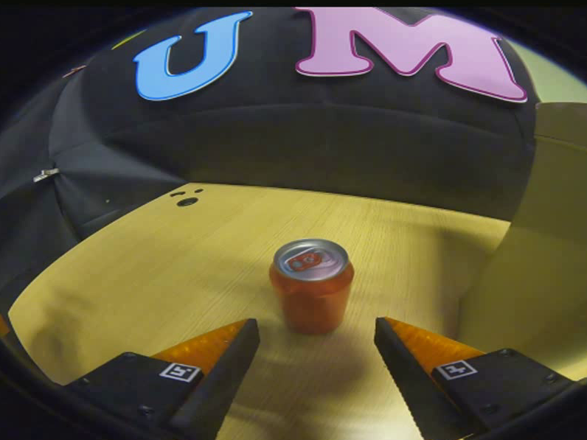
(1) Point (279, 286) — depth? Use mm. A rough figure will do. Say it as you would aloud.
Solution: One hundred fifty-four millimetres
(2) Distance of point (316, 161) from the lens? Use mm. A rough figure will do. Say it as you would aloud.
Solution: Four hundred thirty-nine millimetres
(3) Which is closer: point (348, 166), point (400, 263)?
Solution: Point (400, 263)
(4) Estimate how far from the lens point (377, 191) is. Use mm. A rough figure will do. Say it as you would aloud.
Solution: Four hundred fifty-four millimetres
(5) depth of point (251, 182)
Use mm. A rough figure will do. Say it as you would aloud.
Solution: Five hundred fifty-four millimetres
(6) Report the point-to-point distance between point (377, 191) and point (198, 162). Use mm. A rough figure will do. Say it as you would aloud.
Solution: Four hundred sixty-nine millimetres
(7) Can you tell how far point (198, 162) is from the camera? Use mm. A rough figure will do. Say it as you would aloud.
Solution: Five hundred fifty-four millimetres
